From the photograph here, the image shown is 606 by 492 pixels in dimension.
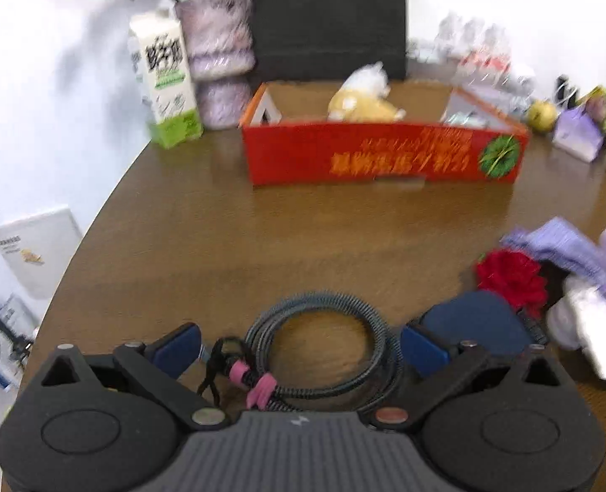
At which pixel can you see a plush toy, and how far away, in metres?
[361,94], 0.397 metres

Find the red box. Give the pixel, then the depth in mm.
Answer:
(382,153), 303 mm

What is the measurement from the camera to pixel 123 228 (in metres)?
0.294

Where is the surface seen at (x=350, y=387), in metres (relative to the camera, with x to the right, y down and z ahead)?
(0.025, 0.073, 0.149)

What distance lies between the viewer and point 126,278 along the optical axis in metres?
0.237

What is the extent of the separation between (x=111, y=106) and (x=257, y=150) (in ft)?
1.582

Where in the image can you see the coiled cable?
(324,346)

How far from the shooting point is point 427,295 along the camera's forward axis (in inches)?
8.18

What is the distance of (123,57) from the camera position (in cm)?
47.2

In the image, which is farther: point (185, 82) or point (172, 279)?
point (185, 82)

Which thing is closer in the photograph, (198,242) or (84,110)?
(198,242)

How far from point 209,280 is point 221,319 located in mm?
39

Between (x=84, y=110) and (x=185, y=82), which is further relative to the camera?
(x=84, y=110)

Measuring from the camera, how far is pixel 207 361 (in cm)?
17.3

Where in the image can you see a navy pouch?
(475,321)

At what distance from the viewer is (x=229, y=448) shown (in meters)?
0.049

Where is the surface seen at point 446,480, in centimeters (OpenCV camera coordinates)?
(2.5, 4.1, 3.9)

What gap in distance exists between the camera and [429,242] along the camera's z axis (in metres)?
0.250

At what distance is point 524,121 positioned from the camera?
538 mm

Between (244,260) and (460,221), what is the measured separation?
0.659 ft

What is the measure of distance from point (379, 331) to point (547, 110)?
2.078ft
